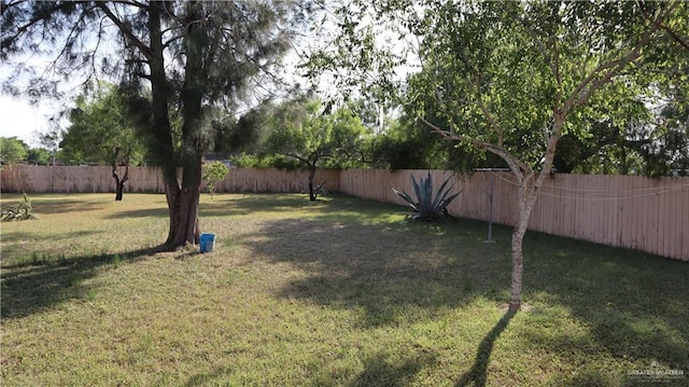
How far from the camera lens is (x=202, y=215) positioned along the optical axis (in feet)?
41.6

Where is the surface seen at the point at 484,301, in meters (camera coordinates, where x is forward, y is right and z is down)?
(4.41, 1.45, 1.11)

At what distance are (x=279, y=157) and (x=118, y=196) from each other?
834cm

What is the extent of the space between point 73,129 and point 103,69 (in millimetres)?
11986

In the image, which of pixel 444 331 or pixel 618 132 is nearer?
pixel 444 331

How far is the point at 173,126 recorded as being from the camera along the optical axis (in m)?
6.58

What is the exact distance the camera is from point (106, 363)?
3.10 m

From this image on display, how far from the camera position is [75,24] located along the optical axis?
20.6 feet

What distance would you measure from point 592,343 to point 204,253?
5.55 meters

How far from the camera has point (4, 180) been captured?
71.4ft

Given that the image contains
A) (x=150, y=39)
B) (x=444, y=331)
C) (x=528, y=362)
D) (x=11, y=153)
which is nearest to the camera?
(x=528, y=362)

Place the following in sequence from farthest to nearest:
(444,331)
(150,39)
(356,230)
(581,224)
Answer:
(356,230), (581,224), (150,39), (444,331)

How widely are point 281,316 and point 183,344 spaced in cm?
94

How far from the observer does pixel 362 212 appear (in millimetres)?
13125

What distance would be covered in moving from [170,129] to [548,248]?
6.40m

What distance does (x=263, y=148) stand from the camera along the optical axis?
24.4 ft

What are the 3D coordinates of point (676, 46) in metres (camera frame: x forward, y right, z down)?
(2.64, 2.05, -0.90)

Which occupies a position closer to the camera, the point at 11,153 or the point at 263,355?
the point at 263,355

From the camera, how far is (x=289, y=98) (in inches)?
279

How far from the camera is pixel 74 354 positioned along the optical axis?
3.28 metres

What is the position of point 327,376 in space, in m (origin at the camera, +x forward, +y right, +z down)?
(2.88, -0.11, 1.23)

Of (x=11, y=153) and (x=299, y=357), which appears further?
(x=11, y=153)

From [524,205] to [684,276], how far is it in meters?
3.02
